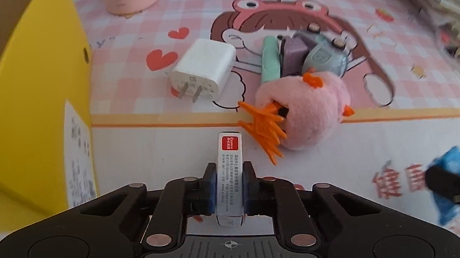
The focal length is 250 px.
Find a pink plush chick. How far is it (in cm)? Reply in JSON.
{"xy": [307, 109], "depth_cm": 15.5}
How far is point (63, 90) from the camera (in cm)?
14.6
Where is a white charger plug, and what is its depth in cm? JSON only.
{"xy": [203, 69], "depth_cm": 20.0}
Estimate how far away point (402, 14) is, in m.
0.36
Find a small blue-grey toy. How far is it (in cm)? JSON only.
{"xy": [325, 56], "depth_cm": 20.1}
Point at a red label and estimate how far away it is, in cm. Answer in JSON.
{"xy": [230, 143], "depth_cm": 13.7}
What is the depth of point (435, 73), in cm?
25.8
